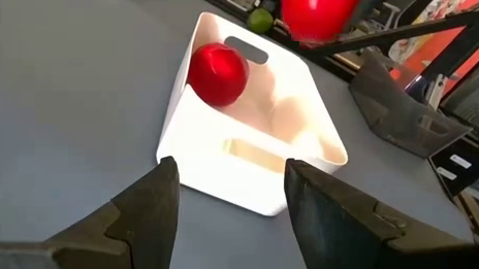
How far in front of the end effector tip, along its axis, is the white basket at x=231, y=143? Reply in plain English.
Answer:
The approach-axis offset between the TCP and the white basket is 11.9 centimetres.
